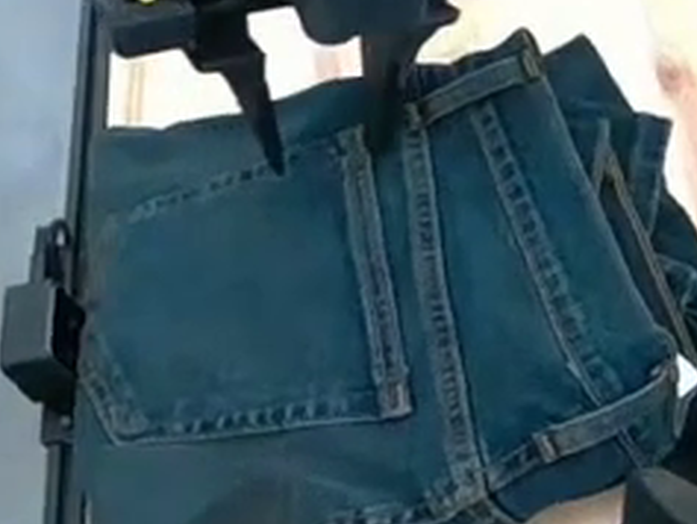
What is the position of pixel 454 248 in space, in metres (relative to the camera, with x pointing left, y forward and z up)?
(-0.050, 0.452, 0.005)

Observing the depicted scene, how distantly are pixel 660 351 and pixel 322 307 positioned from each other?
155 millimetres

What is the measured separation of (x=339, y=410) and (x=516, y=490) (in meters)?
0.085

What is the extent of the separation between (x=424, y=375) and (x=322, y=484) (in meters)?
0.066

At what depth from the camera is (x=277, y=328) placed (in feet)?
1.470

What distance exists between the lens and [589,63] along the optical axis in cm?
51.3

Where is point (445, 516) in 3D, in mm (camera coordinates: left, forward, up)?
(-40, 386, -106)

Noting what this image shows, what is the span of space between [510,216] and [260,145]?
124 millimetres

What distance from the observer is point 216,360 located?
0.446 m

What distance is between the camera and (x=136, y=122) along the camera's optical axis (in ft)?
2.008

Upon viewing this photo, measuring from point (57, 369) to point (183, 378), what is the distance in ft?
0.217

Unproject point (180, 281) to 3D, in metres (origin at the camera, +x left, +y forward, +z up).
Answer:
(0.083, 0.473, -0.010)

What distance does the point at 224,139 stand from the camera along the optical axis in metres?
0.515

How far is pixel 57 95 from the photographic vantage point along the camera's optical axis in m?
1.844

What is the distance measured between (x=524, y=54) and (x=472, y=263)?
4.15 inches

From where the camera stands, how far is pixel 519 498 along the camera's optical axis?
389 mm

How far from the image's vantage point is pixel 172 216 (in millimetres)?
495

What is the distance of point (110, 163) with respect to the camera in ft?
1.743
